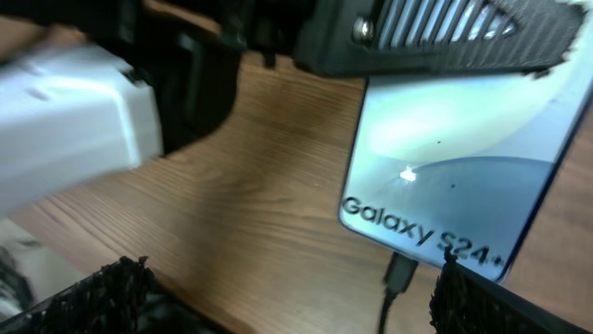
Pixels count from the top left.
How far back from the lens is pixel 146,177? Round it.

~0.50 m

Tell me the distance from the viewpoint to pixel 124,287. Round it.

~0.08 m

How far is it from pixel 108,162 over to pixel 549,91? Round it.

~0.19 m

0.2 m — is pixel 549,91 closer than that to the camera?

Yes

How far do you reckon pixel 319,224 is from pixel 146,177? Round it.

~0.31 m

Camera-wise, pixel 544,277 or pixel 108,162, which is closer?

Pixel 108,162

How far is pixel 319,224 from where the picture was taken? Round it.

~0.38 m

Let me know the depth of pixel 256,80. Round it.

~0.43 m

